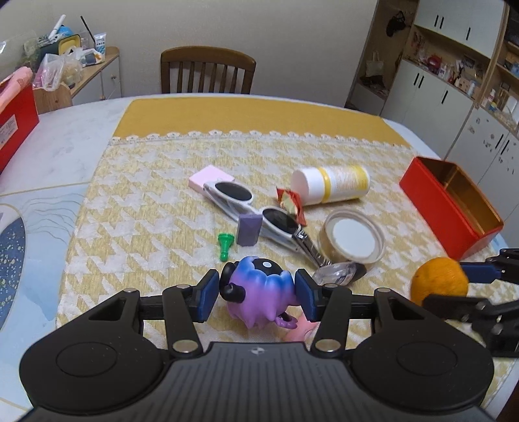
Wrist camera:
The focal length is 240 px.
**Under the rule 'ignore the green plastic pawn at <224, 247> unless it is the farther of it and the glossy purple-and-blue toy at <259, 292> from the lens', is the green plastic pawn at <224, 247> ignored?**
no

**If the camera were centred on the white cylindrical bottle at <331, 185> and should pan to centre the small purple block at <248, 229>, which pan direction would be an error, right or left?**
right

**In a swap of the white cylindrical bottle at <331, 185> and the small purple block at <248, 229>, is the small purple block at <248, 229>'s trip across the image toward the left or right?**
right

